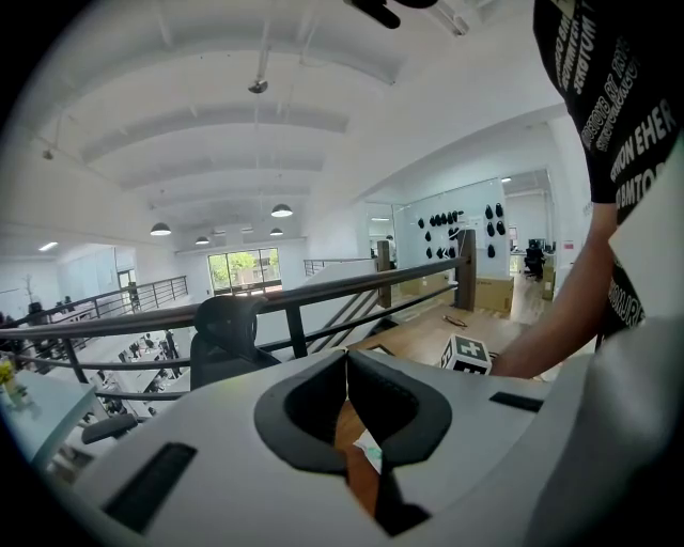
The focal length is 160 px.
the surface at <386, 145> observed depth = 1.93 m
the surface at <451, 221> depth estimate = 3.03 m
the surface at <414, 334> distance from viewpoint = 0.70 m
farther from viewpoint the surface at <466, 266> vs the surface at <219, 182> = the surface at <219, 182>
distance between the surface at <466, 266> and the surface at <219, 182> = 5.43 m
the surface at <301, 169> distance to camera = 3.70 m
